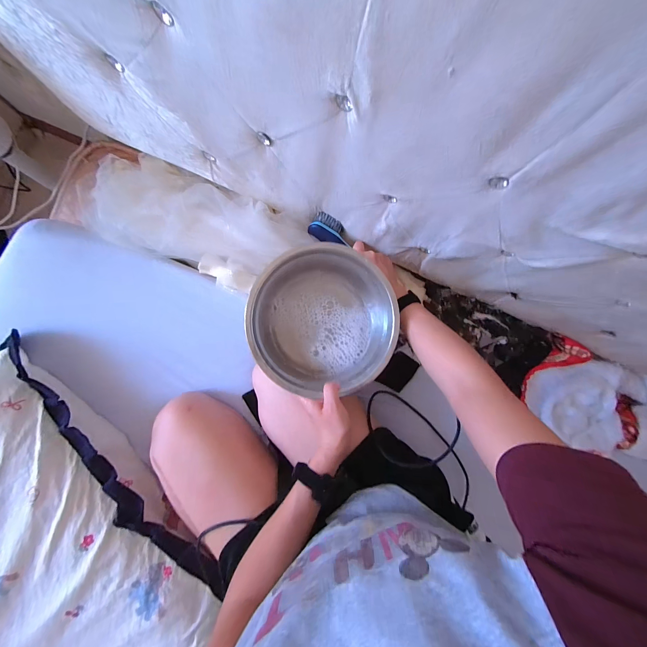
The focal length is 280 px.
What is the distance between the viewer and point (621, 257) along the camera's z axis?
37.6cm

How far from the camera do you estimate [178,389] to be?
545 millimetres

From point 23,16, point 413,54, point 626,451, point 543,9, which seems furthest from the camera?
point 626,451

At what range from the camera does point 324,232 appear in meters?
0.53

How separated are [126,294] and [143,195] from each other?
179 millimetres

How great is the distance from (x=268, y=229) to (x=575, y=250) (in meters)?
0.47

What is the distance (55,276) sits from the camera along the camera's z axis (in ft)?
1.60

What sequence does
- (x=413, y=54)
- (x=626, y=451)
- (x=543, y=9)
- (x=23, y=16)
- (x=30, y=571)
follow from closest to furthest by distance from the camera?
(x=543, y=9) → (x=413, y=54) → (x=23, y=16) → (x=30, y=571) → (x=626, y=451)

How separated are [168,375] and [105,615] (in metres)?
0.36

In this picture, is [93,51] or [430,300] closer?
[93,51]

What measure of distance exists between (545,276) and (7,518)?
898 millimetres

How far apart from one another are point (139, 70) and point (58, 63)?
0.13m

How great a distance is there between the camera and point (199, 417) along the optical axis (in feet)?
1.55

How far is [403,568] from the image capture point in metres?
0.22

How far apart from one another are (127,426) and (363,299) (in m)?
0.49

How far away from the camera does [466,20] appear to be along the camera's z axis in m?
0.21

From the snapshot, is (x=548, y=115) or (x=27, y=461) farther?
(x=27, y=461)

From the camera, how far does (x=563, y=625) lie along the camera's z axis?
0.14 metres

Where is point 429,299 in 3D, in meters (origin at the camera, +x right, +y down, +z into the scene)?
(0.238, -0.053, 0.633)

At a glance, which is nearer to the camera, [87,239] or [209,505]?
[209,505]

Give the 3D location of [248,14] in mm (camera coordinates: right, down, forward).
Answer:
(-69, -283, 259)

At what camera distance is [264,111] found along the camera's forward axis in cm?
35.5

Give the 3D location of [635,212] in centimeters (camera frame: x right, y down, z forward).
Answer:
(33.8, -12.1, 30.8)
